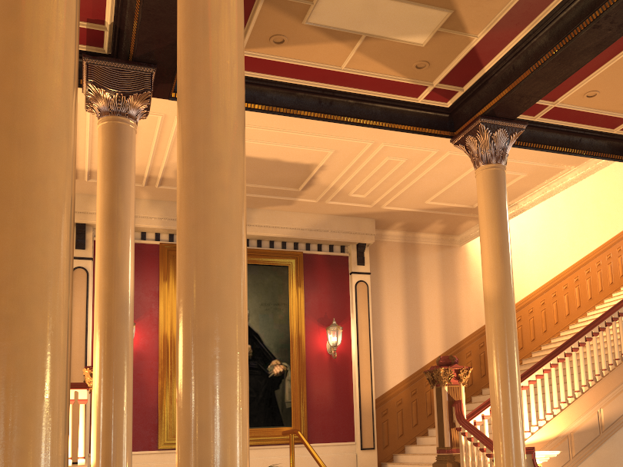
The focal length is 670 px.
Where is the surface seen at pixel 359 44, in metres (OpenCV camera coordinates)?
(0.47, -1.87, 7.15)

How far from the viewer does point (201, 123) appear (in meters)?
3.47

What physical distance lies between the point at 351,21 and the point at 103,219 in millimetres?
2992

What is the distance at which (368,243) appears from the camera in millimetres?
12432

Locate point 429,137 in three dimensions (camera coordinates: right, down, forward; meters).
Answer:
(1.60, -1.30, 9.46)

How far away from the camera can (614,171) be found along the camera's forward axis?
51.7 ft

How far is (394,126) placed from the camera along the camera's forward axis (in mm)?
8287

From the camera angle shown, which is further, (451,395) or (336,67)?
(451,395)

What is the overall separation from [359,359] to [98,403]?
6705mm

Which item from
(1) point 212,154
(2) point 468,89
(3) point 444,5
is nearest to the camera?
(1) point 212,154

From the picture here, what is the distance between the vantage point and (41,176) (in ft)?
7.56

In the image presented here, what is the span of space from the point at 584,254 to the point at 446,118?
790 centimetres

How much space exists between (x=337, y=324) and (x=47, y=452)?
9.87 m

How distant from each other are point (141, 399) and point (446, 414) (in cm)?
508

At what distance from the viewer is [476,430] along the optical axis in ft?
25.7

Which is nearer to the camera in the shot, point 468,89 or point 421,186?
point 468,89

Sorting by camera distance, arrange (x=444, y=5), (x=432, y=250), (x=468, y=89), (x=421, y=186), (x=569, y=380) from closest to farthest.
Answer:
(x=444, y=5)
(x=468, y=89)
(x=569, y=380)
(x=421, y=186)
(x=432, y=250)

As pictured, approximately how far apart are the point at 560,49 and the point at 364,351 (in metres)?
6.64

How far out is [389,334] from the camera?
499 inches

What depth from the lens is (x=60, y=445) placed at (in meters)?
2.13

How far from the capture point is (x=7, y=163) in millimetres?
2264

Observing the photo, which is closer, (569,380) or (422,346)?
(569,380)

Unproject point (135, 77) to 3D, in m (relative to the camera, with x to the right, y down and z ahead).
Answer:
(-1.68, -1.45, 6.77)
